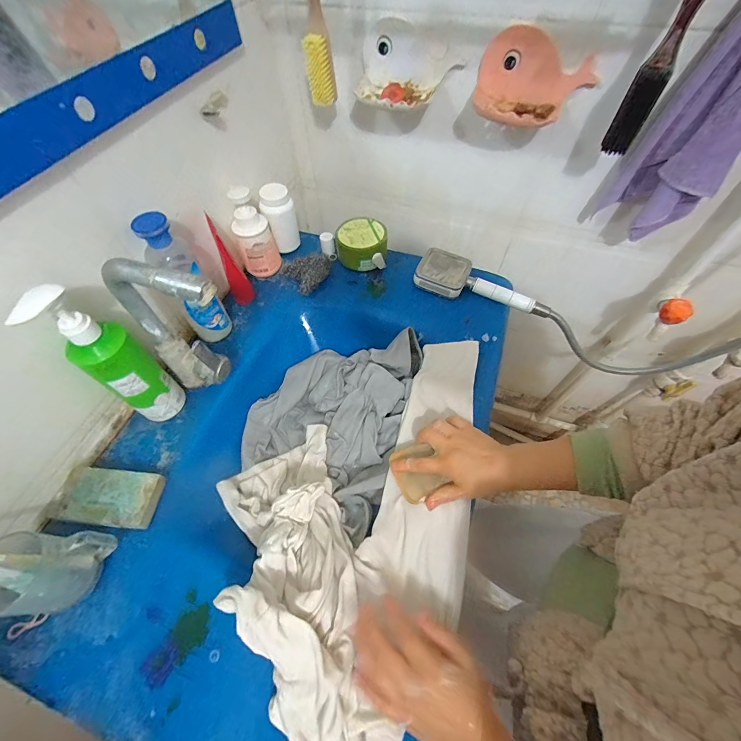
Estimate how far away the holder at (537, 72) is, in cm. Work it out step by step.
Edge pixels: (477, 78), (599, 79)
Actual size ≈ 18.1 cm
Apparent size = √((599 − 477)² + (79 − 78)²) = 122 px
Focal length ≈ 340 px
Depth = focal length × actual size ÷ apparent size = 340 × 18.1 ÷ 122 = 50.4 cm
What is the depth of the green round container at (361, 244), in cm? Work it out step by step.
Edge pixels: (362, 217), (362, 272)
Actual size ≈ 11.4 cm
Apparent size = 272 − 217 = 55 px
Depth = focal length × actual size ÷ apparent size = 340 × 11.4 ÷ 55 = 70.5 cm
